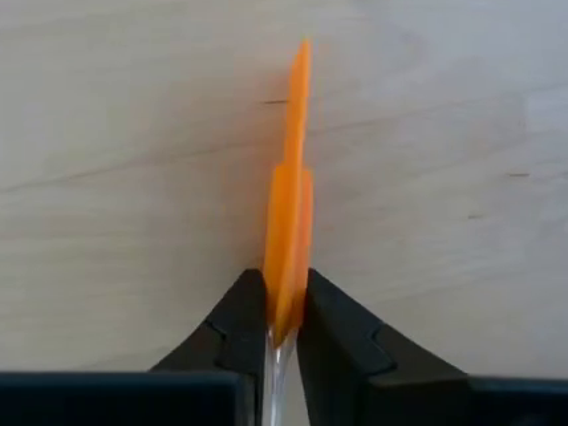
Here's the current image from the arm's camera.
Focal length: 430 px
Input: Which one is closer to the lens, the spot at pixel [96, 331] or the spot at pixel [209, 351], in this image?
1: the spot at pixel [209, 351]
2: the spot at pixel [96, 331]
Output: 1
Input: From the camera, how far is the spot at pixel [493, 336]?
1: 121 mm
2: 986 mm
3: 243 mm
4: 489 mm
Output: 1
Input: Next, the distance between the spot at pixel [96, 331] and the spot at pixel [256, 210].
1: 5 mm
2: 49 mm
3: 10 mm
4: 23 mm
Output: 2
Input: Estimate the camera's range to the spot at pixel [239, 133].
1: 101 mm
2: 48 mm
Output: 1
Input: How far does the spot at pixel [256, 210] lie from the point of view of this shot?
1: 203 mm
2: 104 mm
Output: 2
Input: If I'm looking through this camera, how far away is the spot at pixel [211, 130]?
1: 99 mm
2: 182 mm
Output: 1
